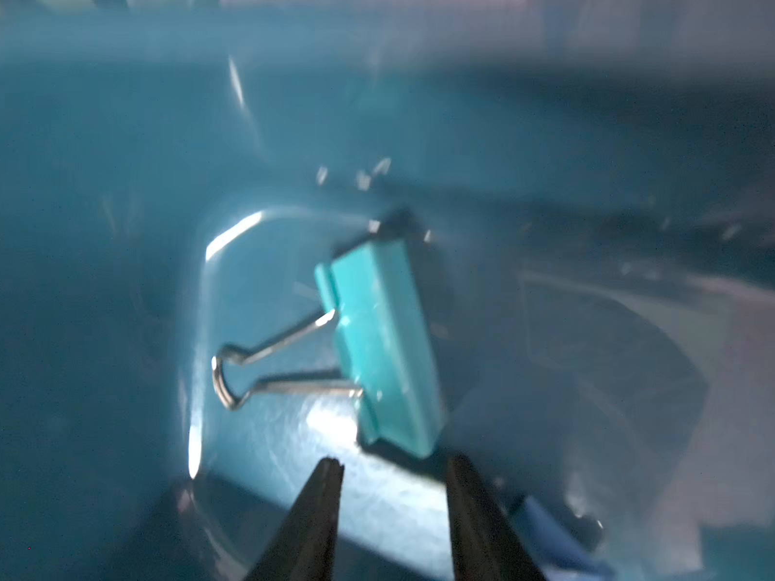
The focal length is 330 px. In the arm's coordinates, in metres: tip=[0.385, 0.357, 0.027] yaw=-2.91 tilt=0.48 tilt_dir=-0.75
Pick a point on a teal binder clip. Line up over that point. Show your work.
Teal binder clip: at (368, 291)
Where the gripper would land: (399, 457)
Offset right in the picture ≈ -0.004 m
Offset up in the picture ≈ 0.051 m
Picture right, in the arm's axes = (cos(yaw), sin(yaw)) = (cos(-2.91), sin(-2.91)) = (-0.973, -0.230)
Picture up, in the arm's axes = (-sin(yaw), cos(yaw)) = (0.230, -0.973)
Move = offset right × picture right + offset up × picture up = -0.004 × (-0.973, -0.230) + 0.051 × (0.230, -0.973) = (0.016, -0.049) m
Target = tip + move = (0.385, 0.357) + (0.016, -0.049) = (0.401, 0.308) m
Length of the move = √(0.016² + (-0.049)²) = 0.052 m
Lined up to begin with (within 0.02 m)? 0.052 ≥ 0.02, so no
